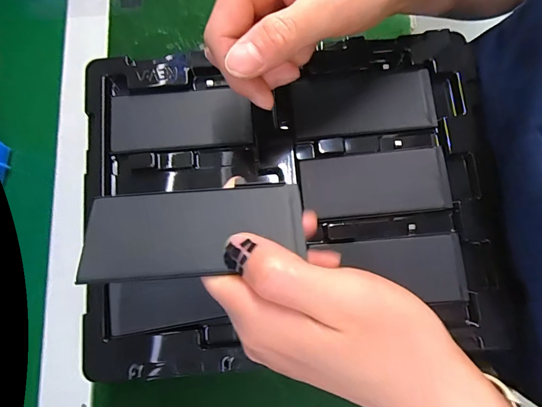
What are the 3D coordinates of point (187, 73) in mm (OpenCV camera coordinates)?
(-60, -92, 259)

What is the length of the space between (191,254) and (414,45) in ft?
0.723

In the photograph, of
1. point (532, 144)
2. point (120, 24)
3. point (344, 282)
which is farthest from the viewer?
point (120, 24)

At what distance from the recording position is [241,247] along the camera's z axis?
14.9cm

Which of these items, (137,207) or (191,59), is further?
(191,59)

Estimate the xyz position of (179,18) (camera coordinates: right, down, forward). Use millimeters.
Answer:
(-90, -182, 358)

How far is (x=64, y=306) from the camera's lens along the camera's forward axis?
0.293 meters

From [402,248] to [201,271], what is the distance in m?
0.145

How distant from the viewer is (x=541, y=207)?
187mm

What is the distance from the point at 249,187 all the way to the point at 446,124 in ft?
0.518

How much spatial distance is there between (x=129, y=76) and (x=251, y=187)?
0.481 ft

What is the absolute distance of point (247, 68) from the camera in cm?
17.0

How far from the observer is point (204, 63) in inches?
10.26

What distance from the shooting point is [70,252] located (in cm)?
30.5

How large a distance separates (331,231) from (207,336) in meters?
0.106

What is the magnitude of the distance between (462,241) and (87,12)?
1.271ft

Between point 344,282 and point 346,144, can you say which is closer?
point 344,282

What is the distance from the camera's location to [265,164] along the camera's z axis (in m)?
0.258

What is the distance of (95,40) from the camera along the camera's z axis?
34.9 centimetres

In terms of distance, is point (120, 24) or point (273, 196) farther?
point (120, 24)

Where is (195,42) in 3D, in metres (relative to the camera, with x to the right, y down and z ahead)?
(-0.072, -0.153, 0.346)

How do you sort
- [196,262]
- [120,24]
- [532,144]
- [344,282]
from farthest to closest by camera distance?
[120,24] > [532,144] > [196,262] > [344,282]

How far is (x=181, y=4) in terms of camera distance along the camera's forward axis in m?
0.359
